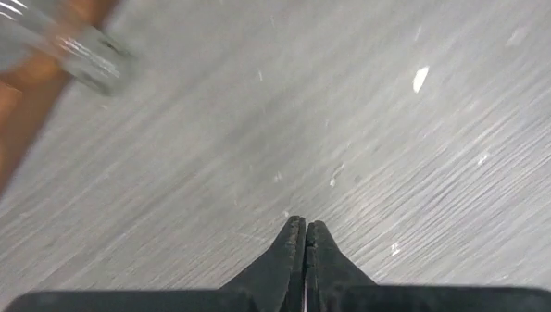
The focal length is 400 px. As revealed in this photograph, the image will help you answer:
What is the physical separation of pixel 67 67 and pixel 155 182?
0.079 metres

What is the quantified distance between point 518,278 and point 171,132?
23.8 cm

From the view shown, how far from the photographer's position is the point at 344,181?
0.246 m

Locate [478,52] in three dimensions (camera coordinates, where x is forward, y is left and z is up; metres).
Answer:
(0.238, -0.125, 0.064)

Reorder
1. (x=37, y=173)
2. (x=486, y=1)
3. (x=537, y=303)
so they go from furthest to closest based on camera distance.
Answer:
(x=37, y=173) → (x=486, y=1) → (x=537, y=303)

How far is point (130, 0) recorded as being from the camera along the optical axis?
0.251 meters

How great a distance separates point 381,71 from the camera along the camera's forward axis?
0.797 feet

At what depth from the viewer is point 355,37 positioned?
24.3 cm

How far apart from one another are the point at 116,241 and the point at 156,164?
5.5cm

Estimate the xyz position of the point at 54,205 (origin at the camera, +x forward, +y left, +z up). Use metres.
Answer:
(0.258, 0.136, -0.031)

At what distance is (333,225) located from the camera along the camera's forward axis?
247 mm

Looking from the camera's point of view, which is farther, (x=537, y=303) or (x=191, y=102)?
(x=191, y=102)

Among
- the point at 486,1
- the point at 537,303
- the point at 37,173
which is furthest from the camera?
the point at 37,173

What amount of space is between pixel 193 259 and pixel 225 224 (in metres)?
0.030

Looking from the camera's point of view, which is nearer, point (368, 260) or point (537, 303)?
point (537, 303)

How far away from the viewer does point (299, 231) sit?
0.402 ft

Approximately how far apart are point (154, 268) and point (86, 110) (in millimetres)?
105

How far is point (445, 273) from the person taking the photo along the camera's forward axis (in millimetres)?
242

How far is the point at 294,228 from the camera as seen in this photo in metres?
0.126

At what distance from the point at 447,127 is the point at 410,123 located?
0.92 inches

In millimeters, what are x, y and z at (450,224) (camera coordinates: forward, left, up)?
(242, -111, -43)

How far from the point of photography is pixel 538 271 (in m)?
0.238
